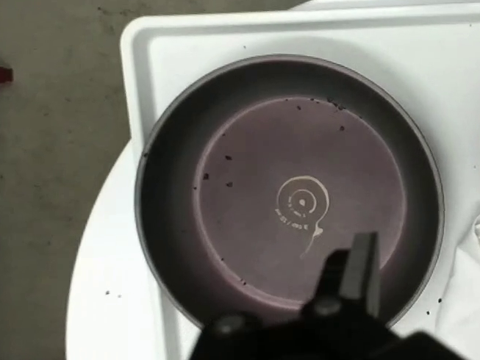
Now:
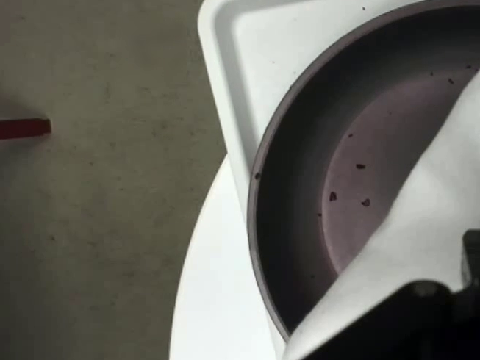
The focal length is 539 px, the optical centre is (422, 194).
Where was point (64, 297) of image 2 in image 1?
[4, 231]
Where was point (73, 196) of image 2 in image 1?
[25, 141]
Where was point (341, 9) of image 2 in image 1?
[228, 45]
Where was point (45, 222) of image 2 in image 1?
out of view
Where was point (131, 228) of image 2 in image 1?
[75, 177]
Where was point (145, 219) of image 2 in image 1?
[90, 171]
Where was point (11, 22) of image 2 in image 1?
out of view
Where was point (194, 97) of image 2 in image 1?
hidden
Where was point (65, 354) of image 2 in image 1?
out of view
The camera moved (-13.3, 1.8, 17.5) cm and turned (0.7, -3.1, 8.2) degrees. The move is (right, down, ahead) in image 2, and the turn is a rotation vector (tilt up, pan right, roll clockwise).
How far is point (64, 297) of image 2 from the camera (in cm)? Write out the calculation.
Same point in image 1: (4, 231)
Lens distortion: small
With the camera's turn undone = (4, 231) rotated by (-0.7, 3.1, -8.2) degrees = (58, 291)
Disparity in x = 58 - 64 = -6 px, too small to triangulate
Estimated depth ≈ 131.2 cm
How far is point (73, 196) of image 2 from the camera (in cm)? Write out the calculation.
Same point in image 1: (25, 141)
Lens distortion: small
With the camera's turn undone = (25, 141) rotated by (-0.7, 3.1, -8.2) degrees = (66, 202)
Disparity in x = 66 - 73 = -7 px, too small to triangulate
Estimated depth ≈ 127.2 cm
